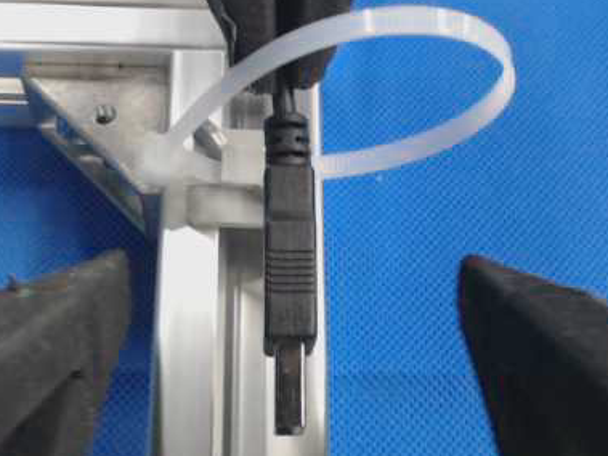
Taking depth into account, the triangular corner bracket at pixel (x=92, y=127) and the plug at pixel (x=286, y=265) are 55 millimeters apart.
The depth of the triangular corner bracket at pixel (x=92, y=127) is 198 millimeters.
The distance between the lens and the surface at (x=419, y=167) is 229 millimeters.
Of the two, the surface at (x=430, y=135) and the surface at (x=480, y=313), the farther is the surface at (x=430, y=135).
The camera is separated from the plug at pixel (x=286, y=265) by 167 millimeters.
From the viewpoint of this photo, the surface at (x=485, y=211) is 225 millimeters away.
Comparing how far the surface at (x=244, y=241) and the surface at (x=77, y=293) are from the camera, the nearer is the surface at (x=77, y=293).
